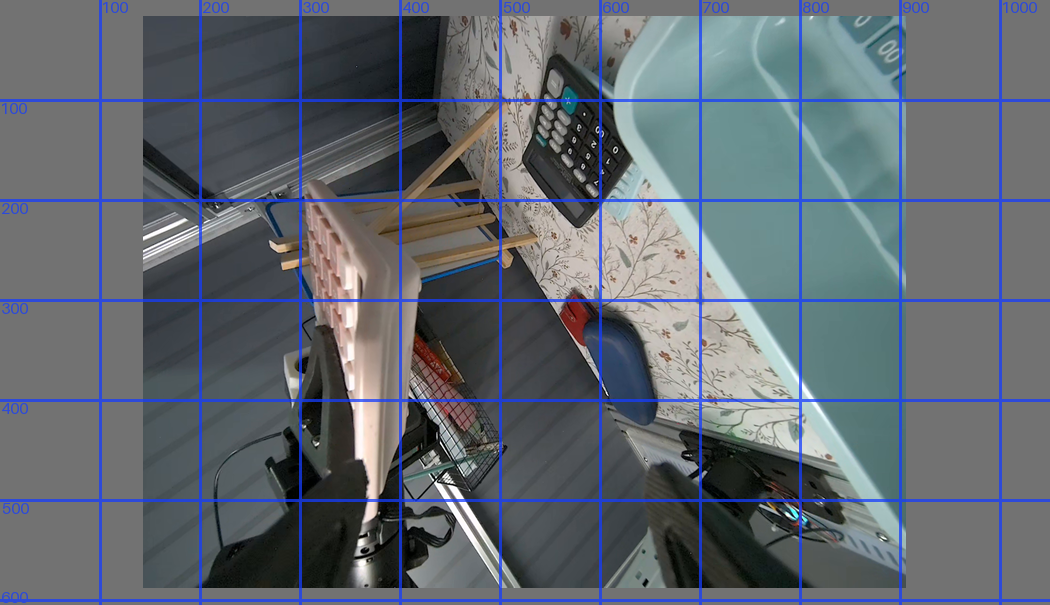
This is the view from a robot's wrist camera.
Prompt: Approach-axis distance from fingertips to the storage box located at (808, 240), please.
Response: 11.9 cm

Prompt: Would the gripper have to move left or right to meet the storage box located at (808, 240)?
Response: right

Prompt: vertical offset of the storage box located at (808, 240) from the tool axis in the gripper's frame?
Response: up 3.2 cm

